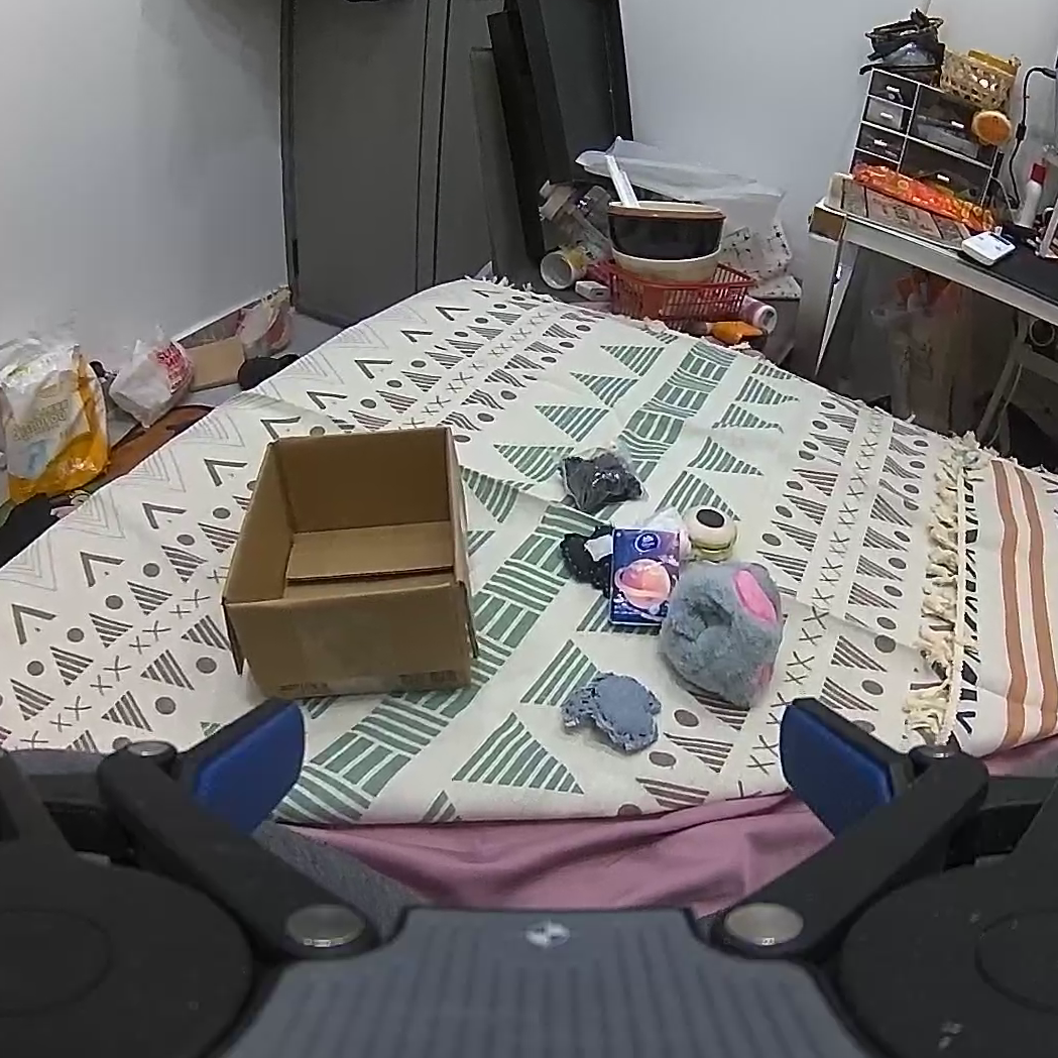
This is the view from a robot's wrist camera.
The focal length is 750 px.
(1) Which side of centre, right or left, is the only one the round cream toy is present in?
Solution: right
(2) Would someone who claims the grey paw plush at (722, 631) lies left of the image centre be mistaken?
Solution: yes
(3) Sweeping upward from the bottom border of the picture, would the round cream toy be reached before the small blue plush at (611, 712)?
Solution: no
(4) With x growing to the right, is centre_x minus the round cream toy's x greater than zero?
Solution: no
